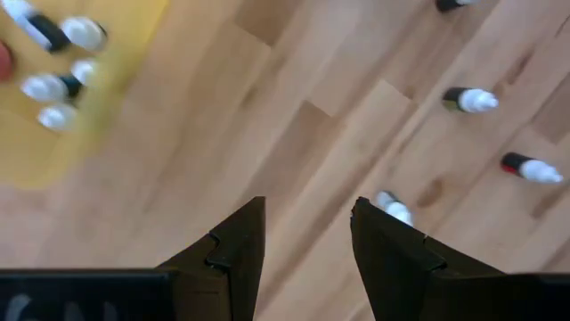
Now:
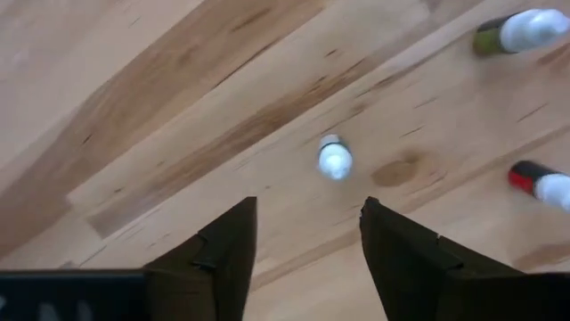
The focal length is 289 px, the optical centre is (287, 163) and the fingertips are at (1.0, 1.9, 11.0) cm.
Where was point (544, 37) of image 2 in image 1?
[488, 107]
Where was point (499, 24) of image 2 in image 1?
[456, 96]
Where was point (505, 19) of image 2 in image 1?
[458, 91]
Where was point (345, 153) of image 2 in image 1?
[394, 200]
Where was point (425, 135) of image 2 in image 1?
[439, 167]
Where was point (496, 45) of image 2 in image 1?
[458, 108]
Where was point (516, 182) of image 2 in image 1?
[507, 170]
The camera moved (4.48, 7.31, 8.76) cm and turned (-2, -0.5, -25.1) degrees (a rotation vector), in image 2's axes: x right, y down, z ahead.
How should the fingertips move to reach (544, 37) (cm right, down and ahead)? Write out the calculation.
In image 1: (488, 107)
Lens distortion: small
Without the rotation = (488, 107) rotated by (2, 0.5, 25.1) degrees = (499, 189)
Shift in y = 189 − 37 = 152 px
Pixels from centre = 189 − 163 = 26 px
Depth = (focal length × move down − pixels from centre × move ahead) / shift = (289 × 7.31 − 26 × 8.76) / 152 = (2112.59 − 227.76) / 152 = 1884.83 / 152 = 12.4 cm
Right of the camera ≈ 11.2 cm
Down from the camera ≈ -5.5 cm
From the fingertips = (right, down, depth) − fingertips = (11.2, -5.5, 12.4) − (1.0, 1.9, 11.0) = (10.2, -7.4, 1.4) cm
If I closed now, would that point be between the fingertips? no
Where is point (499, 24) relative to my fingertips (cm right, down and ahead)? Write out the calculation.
In image 1: (456, 96)
Lens distortion: small
Without the rotation = (456, 96) rotated by (2, 0.5, 25.1) degrees = (475, 165)
Shift in y = 165 − 24 = 141 px
Pixels from centre = 165 − 163 = 2 px
Depth = (focal length × move down − pixels from centre × move ahead) / shift = (289 × 7.31 − 2 × 8.76) / 141 = (2112.59 − 17.52) / 141 = 2095.07 / 141 = 14.9 cm
Right of the camera ≈ 11.1 cm
Down from the camera ≈ -7.2 cm
From the fingertips = (right, down, depth) − fingertips = (11.1, -7.2, 14.9) − (1.0, 1.9, 11.0) = (10.1, -9.1, 3.9) cm
If I closed now, would that point be between the fingertips? no
